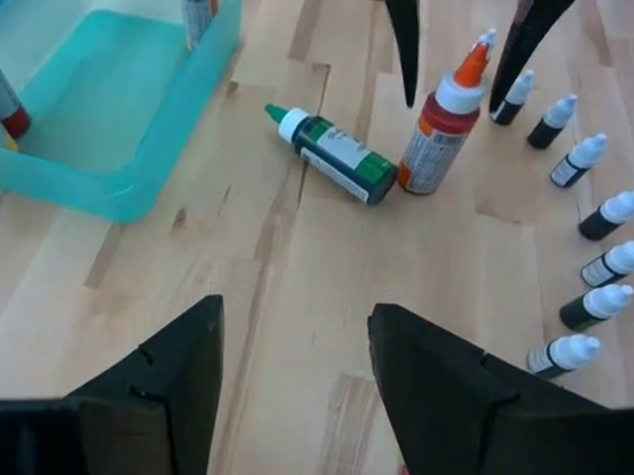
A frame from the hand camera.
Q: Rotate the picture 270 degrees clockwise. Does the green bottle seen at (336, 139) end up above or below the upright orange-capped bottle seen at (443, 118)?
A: Below.
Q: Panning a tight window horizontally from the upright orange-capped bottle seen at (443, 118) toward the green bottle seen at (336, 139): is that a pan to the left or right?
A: Left.
